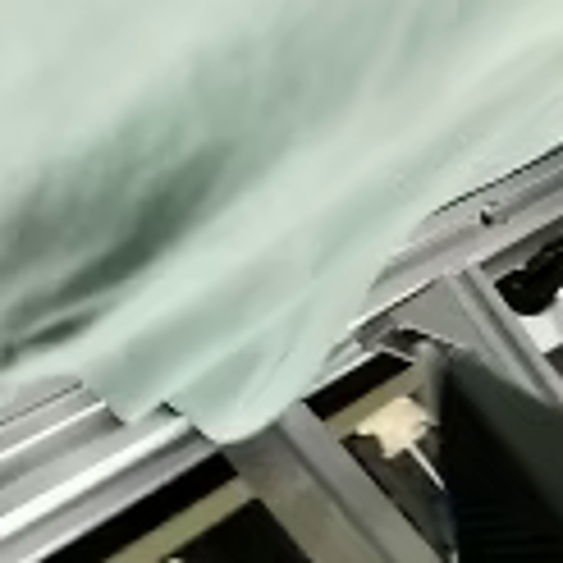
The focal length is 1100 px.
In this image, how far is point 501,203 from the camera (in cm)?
40.4

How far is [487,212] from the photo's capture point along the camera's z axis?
1.300 ft

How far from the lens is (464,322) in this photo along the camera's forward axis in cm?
36.5

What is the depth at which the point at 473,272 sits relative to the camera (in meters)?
0.378

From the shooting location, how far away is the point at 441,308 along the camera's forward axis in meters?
0.366

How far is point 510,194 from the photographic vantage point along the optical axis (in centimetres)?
40.9

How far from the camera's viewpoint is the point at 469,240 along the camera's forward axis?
15.24 inches

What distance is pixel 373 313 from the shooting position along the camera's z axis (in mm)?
358

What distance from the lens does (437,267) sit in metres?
0.371
